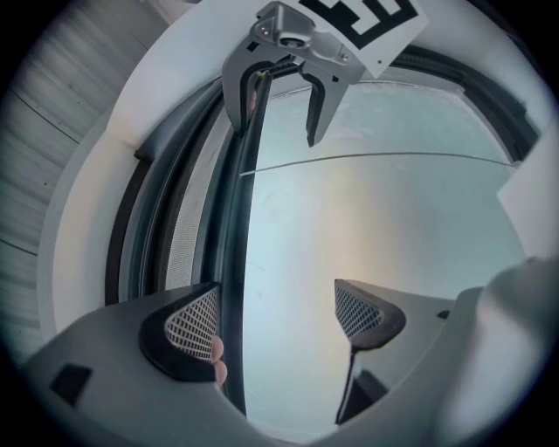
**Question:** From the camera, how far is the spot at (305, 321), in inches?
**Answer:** 5.3

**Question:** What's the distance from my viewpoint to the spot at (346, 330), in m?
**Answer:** 0.064

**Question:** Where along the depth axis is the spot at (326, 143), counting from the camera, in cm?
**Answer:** 19.2

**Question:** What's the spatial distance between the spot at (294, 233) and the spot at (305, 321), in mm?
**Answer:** 110

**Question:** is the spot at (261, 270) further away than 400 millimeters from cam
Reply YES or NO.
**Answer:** NO

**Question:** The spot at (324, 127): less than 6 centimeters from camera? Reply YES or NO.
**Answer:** NO

